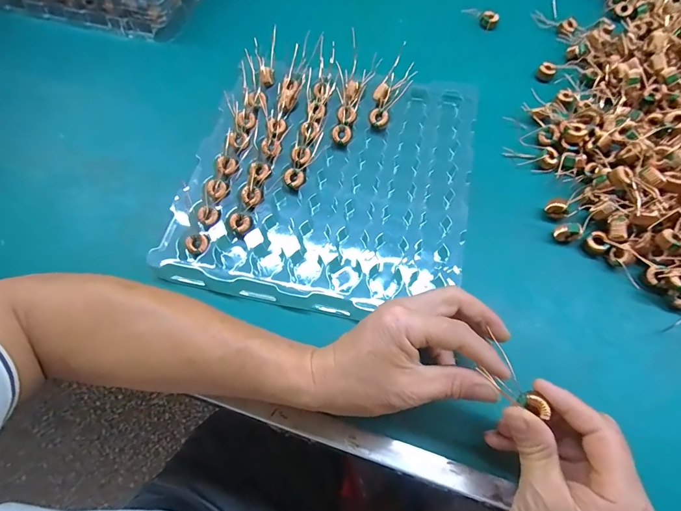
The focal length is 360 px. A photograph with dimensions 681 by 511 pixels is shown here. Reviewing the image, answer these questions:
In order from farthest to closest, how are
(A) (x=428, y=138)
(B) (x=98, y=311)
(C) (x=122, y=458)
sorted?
1. (C) (x=122, y=458)
2. (A) (x=428, y=138)
3. (B) (x=98, y=311)

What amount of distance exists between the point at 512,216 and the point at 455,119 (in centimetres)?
13.0

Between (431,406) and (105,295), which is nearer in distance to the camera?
(105,295)

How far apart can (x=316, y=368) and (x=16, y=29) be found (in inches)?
25.95

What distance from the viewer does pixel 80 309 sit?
255 mm

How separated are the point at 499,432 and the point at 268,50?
1.517 feet

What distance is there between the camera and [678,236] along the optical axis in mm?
314

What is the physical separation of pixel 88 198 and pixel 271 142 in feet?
0.699

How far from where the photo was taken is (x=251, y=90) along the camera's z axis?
42.8 centimetres

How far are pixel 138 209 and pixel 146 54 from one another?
10.51 inches

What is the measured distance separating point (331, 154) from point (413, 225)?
12.2 cm

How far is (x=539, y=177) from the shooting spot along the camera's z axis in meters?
0.383

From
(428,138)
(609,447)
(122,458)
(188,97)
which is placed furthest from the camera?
(122,458)

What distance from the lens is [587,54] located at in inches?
17.00

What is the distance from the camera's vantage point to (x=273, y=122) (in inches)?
15.72

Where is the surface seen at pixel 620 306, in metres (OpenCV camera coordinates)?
(0.257, 0.047, 0.332)

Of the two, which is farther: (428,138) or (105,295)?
(428,138)

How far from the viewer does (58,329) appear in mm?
244

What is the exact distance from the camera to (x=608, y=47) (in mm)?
424

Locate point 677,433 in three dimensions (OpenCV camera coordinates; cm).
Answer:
(26.6, 14.0, 28.6)

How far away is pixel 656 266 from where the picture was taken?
1.062 feet

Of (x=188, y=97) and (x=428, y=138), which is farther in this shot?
(x=188, y=97)

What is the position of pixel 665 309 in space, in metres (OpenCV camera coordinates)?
(0.292, 0.049, 0.325)
